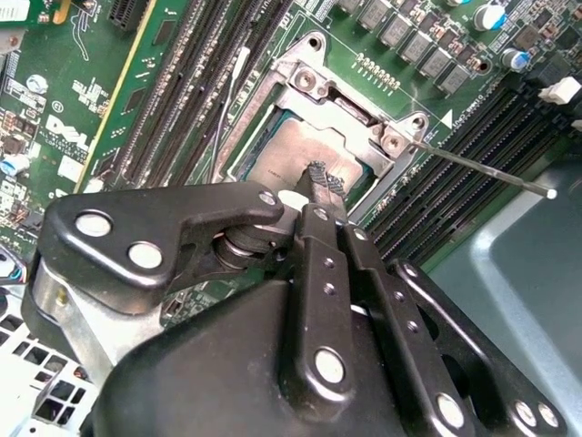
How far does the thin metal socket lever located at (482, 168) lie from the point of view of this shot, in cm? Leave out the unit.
11.4
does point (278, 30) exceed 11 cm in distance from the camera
yes
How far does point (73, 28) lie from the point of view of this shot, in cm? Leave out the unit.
14.7
